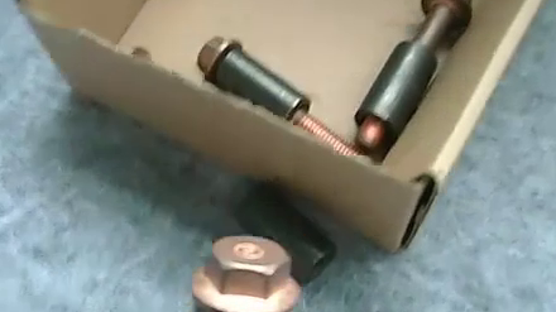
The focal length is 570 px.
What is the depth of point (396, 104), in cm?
20.3
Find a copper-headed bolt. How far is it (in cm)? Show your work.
Pixel: (225, 66)
Edge pixels: (201, 48), (341, 136)
Size in the image = sqrt((341 - 201)**2 + (136 - 48)**2) = 165 px
Real size ~ 6.2 cm
Depth = focal length * real size / size in the image = 570 * 6.2 / 165 = 21.4 cm
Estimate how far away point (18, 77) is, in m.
0.240
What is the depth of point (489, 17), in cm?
19.8
